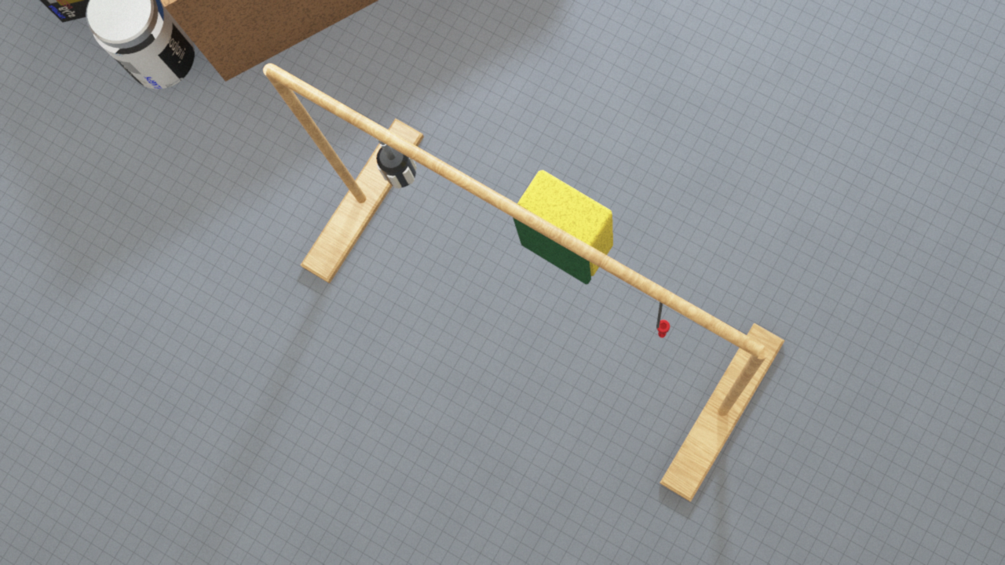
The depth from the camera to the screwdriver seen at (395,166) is 92.7 centimetres.
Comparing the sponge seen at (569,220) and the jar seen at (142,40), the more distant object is the jar.
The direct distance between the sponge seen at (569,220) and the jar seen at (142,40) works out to 49.2 centimetres.
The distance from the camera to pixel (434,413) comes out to 115.4 centimetres.
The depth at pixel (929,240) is 114.7 centimetres.
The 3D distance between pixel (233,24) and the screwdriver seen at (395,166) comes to 31.1 centimetres.
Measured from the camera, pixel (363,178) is 119.3 centimetres away.
